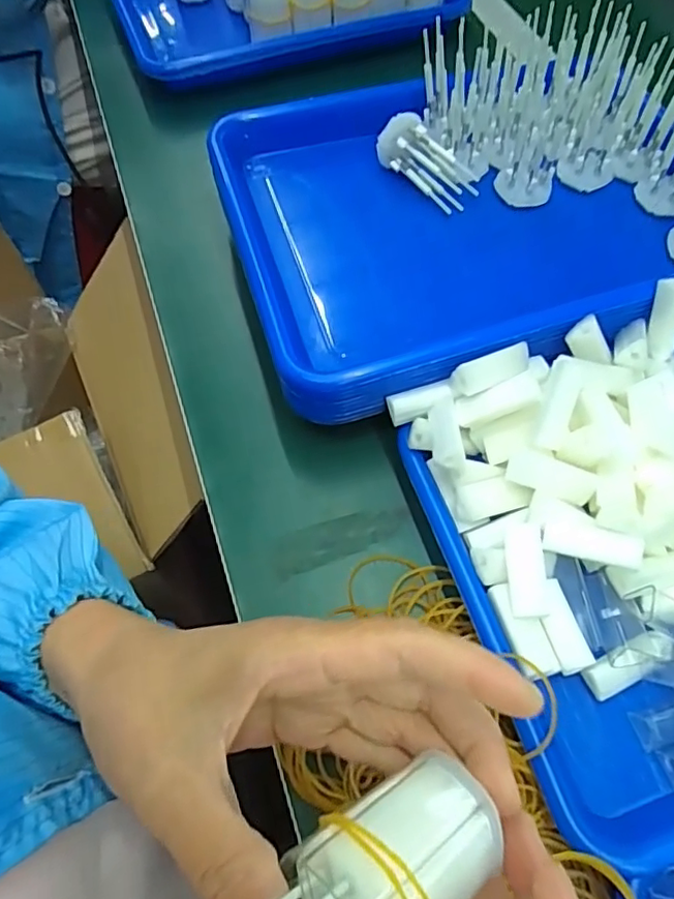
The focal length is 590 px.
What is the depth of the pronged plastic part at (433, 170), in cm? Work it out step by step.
Edge pixels: (382, 129), (463, 209)
True size ≈ 8.0 cm
Size in pixels = √((463 - 382)² + (209 - 129)²) = 114 px
Distance from the camera = focal length × true size / size in pixels = 590 × 8.0 / 114 = 41.4 cm
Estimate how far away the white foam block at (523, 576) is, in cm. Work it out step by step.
Edge pixels: (522, 523), (530, 617)
True size ≈ 4.9 cm
Size in pixels = √((530 - 522)² + (617 - 523)²) = 94 px
Distance from the camera = focal length × true size / size in pixels = 590 × 4.9 / 94 = 30.8 cm
